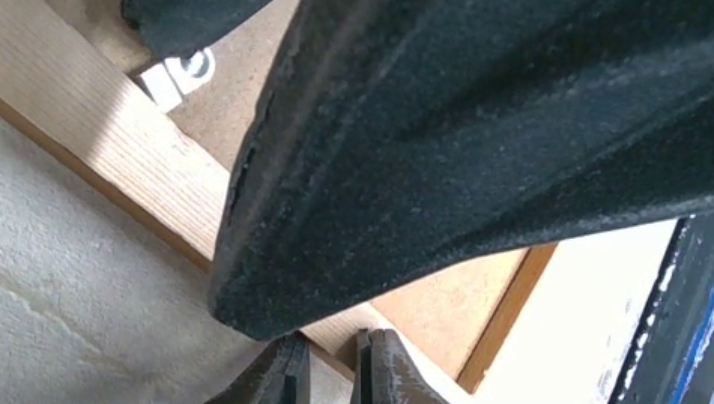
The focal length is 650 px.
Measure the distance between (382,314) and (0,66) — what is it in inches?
3.95

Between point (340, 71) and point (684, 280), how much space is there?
12.60 inches

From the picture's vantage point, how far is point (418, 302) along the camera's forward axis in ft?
0.55

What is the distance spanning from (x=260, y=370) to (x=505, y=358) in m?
0.10

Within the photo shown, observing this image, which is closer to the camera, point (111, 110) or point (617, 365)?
point (111, 110)

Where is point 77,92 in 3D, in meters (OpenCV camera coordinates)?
(-0.041, -0.016, 0.096)

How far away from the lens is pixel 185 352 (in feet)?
0.45

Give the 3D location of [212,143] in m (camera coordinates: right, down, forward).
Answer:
(-0.027, -0.011, 0.122)

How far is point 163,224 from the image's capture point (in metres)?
0.11

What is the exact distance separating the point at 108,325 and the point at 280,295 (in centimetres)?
7.1

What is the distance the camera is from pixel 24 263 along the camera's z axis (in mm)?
113

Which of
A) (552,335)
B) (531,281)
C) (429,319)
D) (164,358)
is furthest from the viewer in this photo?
(552,335)

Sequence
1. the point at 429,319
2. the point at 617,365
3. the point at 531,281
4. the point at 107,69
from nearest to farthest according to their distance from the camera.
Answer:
the point at 107,69
the point at 429,319
the point at 531,281
the point at 617,365

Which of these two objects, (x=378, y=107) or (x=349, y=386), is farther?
(x=349, y=386)

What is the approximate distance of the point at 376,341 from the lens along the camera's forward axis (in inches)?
5.31

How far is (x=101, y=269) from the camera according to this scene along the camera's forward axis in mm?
122

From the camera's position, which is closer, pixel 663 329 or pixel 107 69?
pixel 107 69

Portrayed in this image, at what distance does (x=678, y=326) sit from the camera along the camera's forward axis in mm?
318

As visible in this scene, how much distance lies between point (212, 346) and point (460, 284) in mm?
71

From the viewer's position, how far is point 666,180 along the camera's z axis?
6.6cm

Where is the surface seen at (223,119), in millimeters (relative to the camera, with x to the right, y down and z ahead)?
(-25, -15, 123)

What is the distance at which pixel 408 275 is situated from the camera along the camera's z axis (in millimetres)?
72

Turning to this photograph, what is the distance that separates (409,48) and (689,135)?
0.04 meters
